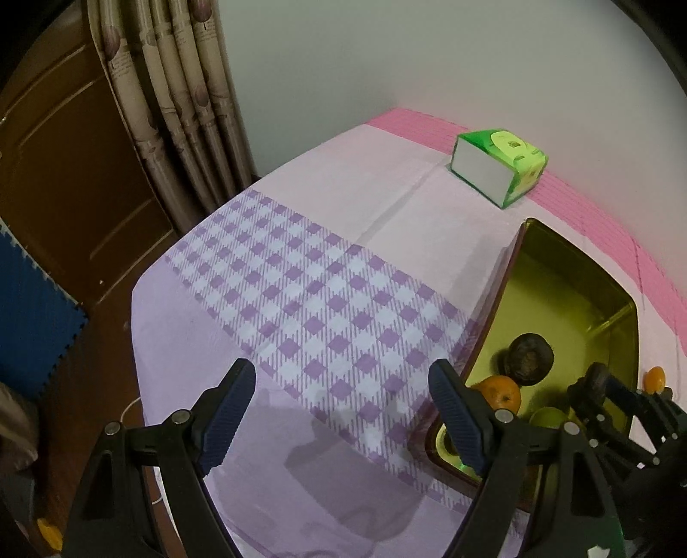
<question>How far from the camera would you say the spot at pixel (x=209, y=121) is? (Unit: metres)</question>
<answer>0.722 metres</answer>
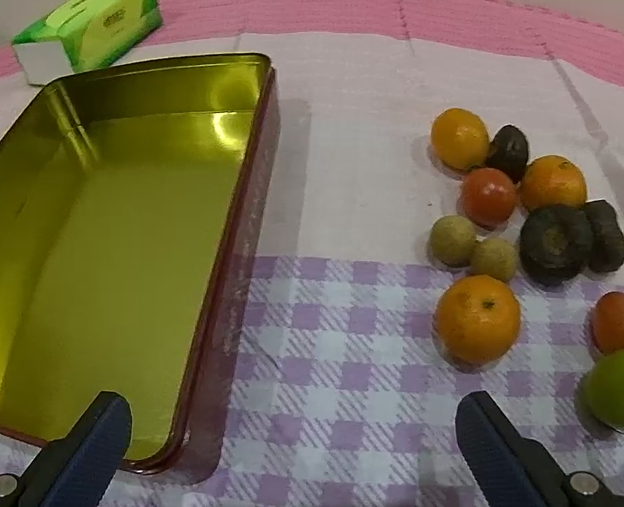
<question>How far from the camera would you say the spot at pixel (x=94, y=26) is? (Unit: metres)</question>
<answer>0.312 metres</answer>
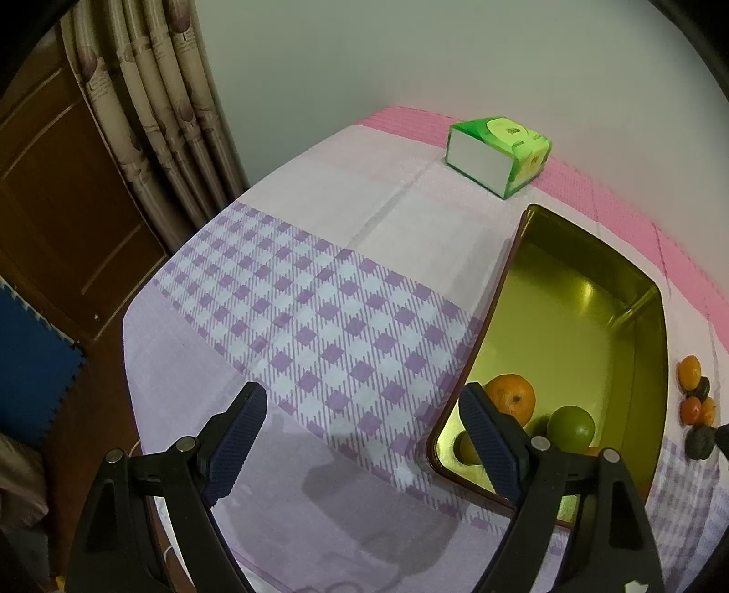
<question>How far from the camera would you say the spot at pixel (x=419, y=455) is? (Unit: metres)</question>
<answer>0.159 metres</answer>
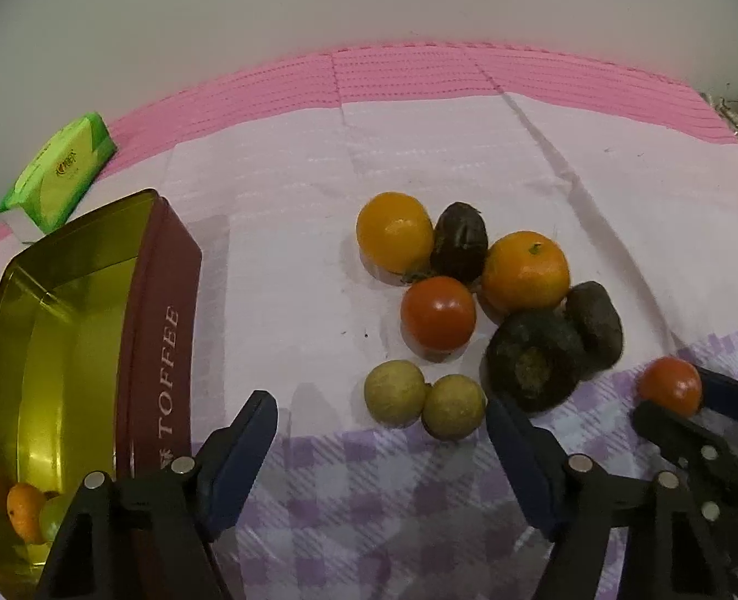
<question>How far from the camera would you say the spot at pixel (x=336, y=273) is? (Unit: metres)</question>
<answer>0.169 metres</answer>
